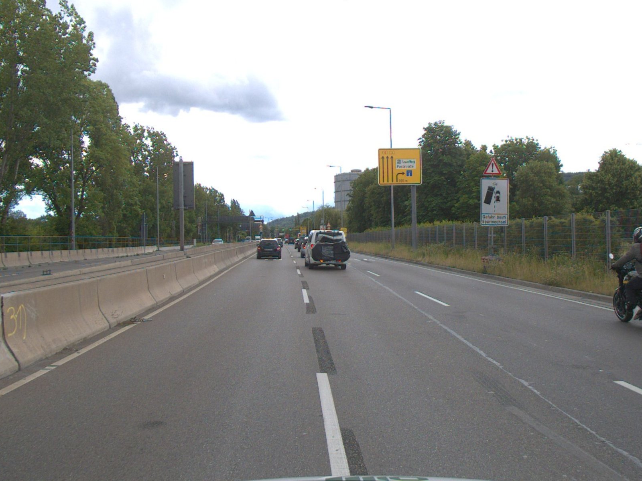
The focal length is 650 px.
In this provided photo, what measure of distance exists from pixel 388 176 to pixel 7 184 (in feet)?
87.3

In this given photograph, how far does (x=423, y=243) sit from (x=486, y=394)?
139 feet

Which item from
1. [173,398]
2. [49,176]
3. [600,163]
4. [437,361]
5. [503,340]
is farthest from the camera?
[600,163]

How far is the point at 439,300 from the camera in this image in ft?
52.9

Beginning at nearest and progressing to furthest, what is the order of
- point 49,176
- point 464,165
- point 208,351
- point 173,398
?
point 173,398
point 208,351
point 49,176
point 464,165

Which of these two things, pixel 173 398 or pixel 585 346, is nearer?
pixel 173 398

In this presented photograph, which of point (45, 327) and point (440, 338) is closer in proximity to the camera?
point (45, 327)

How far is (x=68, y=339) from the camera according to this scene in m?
9.00

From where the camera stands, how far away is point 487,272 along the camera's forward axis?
25688mm

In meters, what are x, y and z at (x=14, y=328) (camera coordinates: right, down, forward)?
(-3.56, 0.97, 7.65)

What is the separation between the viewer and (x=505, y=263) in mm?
24622

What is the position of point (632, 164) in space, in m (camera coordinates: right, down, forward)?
(32.74, -7.56, 66.95)

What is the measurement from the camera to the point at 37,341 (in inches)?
320

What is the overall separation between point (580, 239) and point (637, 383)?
58.5 feet

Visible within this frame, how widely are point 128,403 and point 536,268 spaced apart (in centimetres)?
1830

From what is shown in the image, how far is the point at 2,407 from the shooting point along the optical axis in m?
5.95

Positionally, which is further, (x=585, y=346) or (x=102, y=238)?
(x=102, y=238)

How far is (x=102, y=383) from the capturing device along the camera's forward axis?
696 cm

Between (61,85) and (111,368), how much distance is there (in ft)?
128

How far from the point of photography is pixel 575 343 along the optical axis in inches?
370

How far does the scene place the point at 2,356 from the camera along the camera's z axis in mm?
7193

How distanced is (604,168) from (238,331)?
66.1 m

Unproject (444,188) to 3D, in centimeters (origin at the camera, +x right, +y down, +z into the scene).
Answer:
(1387, -552, 7226)
